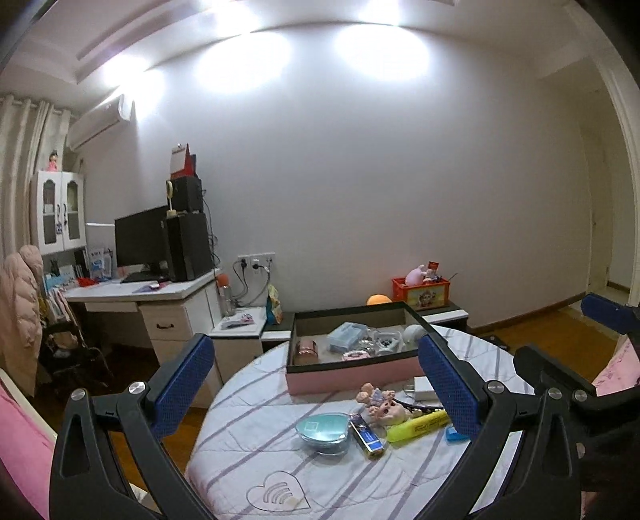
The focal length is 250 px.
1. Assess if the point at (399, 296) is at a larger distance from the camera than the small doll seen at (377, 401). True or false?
true
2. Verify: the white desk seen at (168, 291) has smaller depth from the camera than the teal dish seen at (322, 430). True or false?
false
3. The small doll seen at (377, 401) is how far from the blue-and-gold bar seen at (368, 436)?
Straight line: 52 millimeters.
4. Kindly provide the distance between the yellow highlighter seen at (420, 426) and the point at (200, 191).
~1491 millimeters
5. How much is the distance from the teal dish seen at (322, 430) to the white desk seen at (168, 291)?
That's roughly 1032 millimeters.
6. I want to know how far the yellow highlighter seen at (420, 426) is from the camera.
It's about 238 millimeters away.
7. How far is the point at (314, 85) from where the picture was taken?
I'd estimate 1299 millimeters.
